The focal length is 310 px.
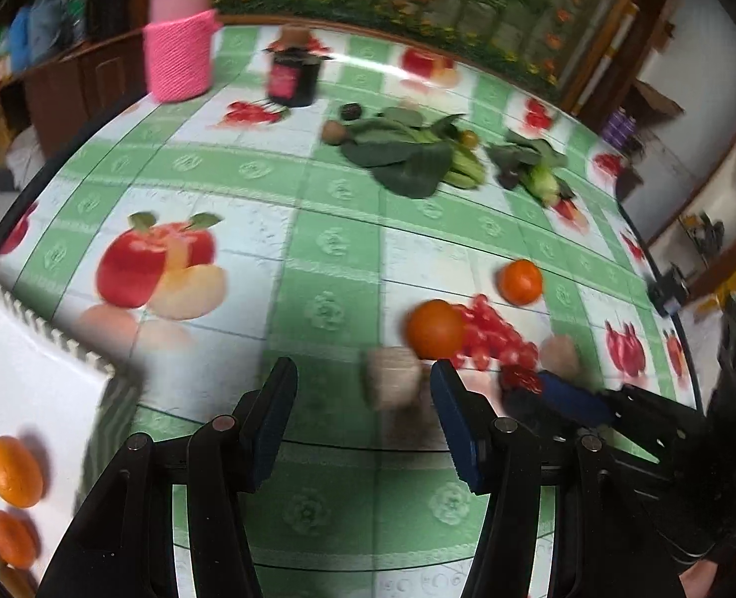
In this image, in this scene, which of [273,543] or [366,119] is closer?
[273,543]

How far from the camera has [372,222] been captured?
0.672 ft

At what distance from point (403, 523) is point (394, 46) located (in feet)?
1.65

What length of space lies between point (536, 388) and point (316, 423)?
4.84 inches

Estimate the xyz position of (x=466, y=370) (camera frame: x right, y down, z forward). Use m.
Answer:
(0.055, 0.040, 0.164)

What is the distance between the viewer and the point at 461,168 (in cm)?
24.2

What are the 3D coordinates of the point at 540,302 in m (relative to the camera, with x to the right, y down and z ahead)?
(0.134, 0.003, 0.212)

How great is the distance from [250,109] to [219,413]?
0.28m

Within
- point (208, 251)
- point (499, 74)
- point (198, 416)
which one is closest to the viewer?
point (198, 416)

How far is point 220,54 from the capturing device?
0.30m

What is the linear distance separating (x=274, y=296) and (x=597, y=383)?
24.5 centimetres

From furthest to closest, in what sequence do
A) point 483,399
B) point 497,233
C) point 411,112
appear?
1. point 411,112
2. point 497,233
3. point 483,399

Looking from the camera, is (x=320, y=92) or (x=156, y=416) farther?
(x=320, y=92)

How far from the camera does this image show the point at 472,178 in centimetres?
24.9

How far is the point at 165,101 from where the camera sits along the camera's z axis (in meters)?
0.23

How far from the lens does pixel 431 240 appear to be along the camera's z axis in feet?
0.69

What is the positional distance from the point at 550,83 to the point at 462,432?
4.800 feet

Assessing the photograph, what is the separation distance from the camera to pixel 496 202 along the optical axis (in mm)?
269

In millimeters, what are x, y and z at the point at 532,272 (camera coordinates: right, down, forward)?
(110, -17, 185)

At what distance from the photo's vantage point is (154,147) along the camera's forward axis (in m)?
0.19

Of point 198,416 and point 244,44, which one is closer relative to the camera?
point 198,416

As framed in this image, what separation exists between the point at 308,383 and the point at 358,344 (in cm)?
3.3

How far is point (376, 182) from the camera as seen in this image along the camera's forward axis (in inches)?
9.03
